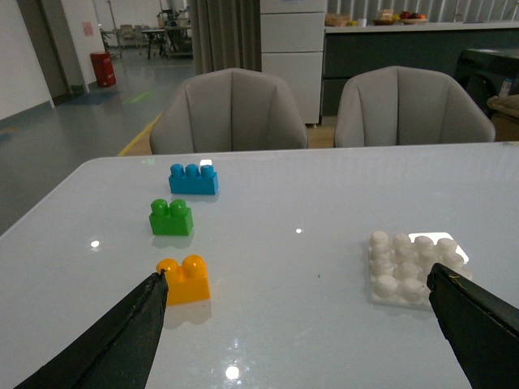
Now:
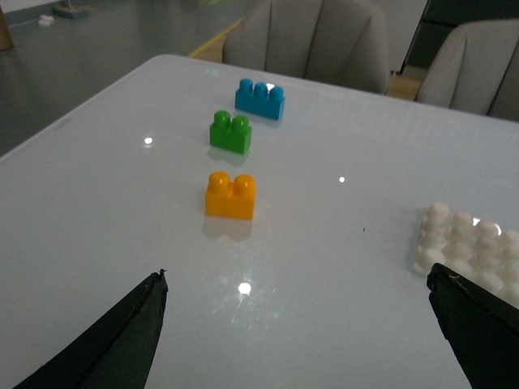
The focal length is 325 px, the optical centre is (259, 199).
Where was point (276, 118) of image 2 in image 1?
[212, 193]
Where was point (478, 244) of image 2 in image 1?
[420, 259]
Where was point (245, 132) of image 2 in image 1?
[184, 214]
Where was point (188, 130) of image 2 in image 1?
[129, 226]
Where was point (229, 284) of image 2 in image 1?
[200, 372]
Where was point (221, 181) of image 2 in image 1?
[169, 267]
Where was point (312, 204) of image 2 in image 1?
[265, 265]
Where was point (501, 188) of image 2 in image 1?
[425, 203]
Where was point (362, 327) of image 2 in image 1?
[341, 374]
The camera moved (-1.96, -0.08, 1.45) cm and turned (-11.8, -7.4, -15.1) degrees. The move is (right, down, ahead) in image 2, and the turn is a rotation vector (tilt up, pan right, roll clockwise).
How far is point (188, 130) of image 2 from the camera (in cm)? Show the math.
In image 1: (129, 226)
Lens distortion: small
Corrected for the turn = (129, 226) rotated by (11.8, 7.4, 15.1) degrees = (180, 131)
Shift in x = 180 - 188 = -8 px, too small to triangulate
Estimated depth ~ 59.4 cm
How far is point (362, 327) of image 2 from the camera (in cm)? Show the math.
In image 1: (341, 374)
Lens distortion: small
Corrected for the turn = (341, 374) rotated by (11.8, 7.4, 15.1) degrees = (339, 319)
Shift in x = 339 - 362 = -23 px
Pixels from centre = 339 - 259 = 80 px
Depth = (focal length * move right - pixels from centre * move ahead) / shift = (325 * (-1.96) - 80 * 1.45) / (-23) = (-637 - 116) / (-23) = -753 / (-23) = 32.7 cm
